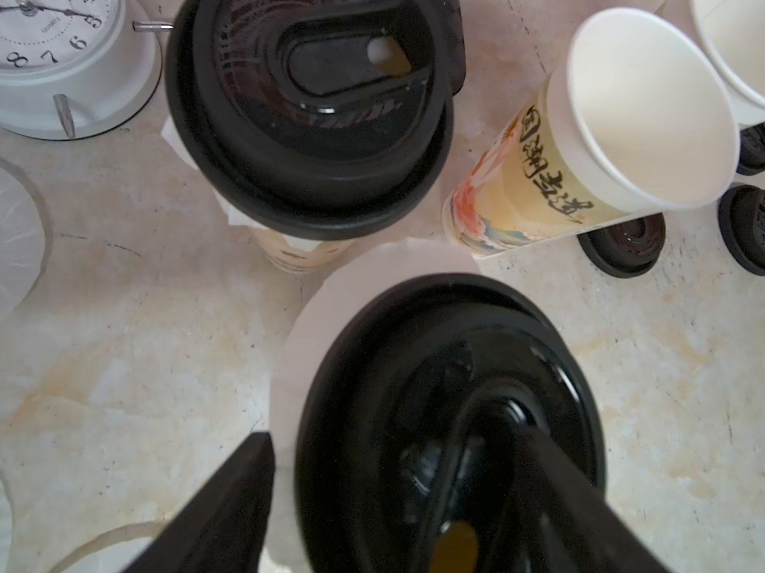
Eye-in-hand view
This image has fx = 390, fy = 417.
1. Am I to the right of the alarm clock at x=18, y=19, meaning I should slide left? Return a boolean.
True
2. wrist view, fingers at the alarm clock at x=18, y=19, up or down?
Up
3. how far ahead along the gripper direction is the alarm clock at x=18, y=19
19.0 centimetres
